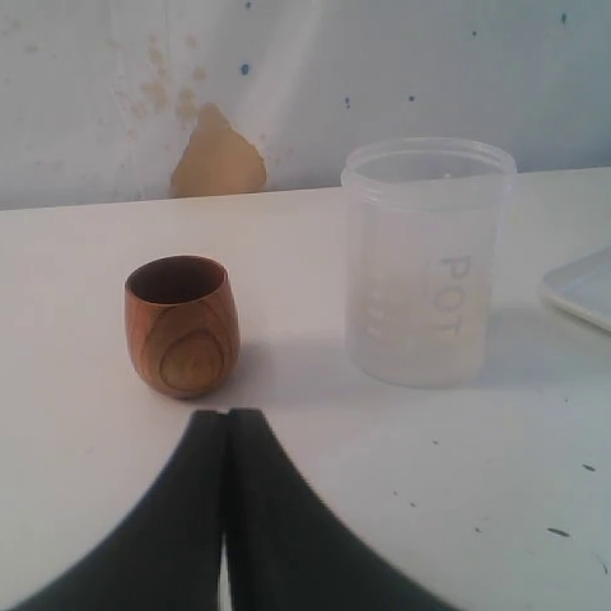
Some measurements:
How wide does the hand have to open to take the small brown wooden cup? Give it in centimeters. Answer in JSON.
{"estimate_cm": 7.0}
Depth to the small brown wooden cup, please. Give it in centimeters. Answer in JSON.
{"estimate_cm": 37.3}
